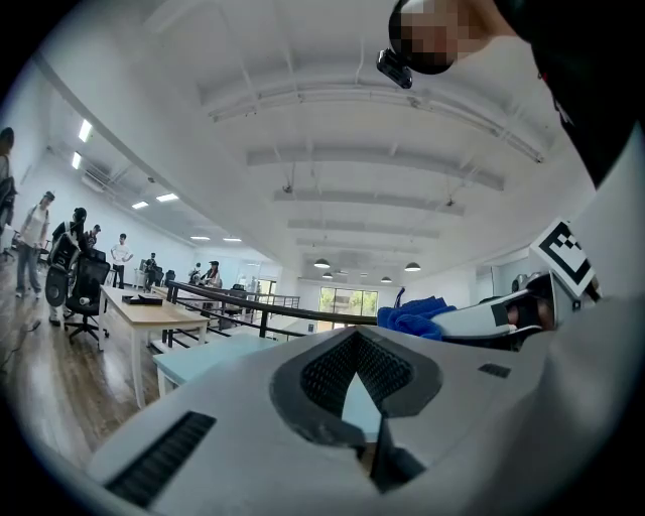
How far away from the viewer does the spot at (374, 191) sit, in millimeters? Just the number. 3733
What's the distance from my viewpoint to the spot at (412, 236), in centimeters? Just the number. 499.2
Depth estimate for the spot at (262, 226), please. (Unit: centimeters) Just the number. 411.3
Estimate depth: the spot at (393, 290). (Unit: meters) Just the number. 6.618
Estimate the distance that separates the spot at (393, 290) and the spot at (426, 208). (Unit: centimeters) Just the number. 430.0
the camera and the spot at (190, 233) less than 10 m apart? yes
